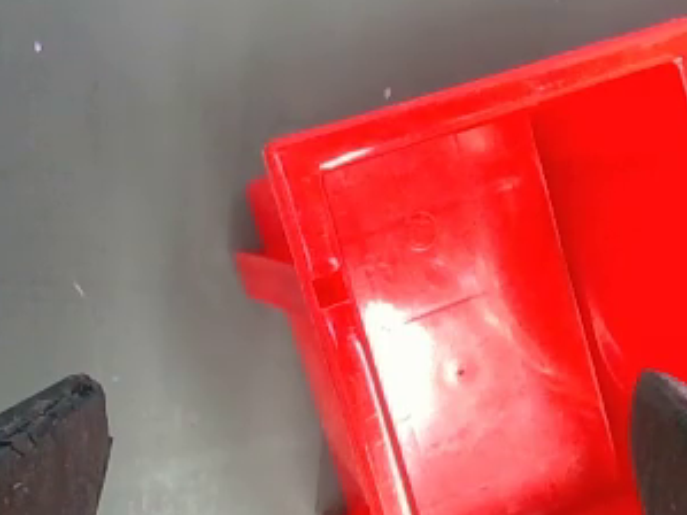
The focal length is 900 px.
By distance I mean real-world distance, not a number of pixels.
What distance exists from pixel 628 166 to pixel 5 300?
0.597ft

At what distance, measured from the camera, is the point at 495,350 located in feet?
0.993

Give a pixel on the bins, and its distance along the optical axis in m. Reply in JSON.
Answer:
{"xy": [529, 97], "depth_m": 0.215}

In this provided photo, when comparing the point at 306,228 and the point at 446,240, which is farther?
the point at 446,240

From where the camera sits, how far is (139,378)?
266mm

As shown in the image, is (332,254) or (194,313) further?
(194,313)

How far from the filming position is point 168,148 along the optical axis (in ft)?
0.873

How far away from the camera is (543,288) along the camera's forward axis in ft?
1.007

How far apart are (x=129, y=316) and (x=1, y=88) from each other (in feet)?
0.239

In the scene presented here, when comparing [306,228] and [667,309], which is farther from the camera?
[667,309]

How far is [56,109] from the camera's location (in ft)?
0.839

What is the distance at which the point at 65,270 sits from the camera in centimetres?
25.8

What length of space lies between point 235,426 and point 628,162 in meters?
0.141

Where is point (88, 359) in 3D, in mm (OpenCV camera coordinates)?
(-74, 30, 261)

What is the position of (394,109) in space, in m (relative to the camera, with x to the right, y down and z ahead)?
(0.012, -0.034, 0.205)

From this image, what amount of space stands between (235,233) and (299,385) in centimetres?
5.2

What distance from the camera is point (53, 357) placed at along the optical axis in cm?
25.8

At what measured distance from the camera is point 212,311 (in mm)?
272
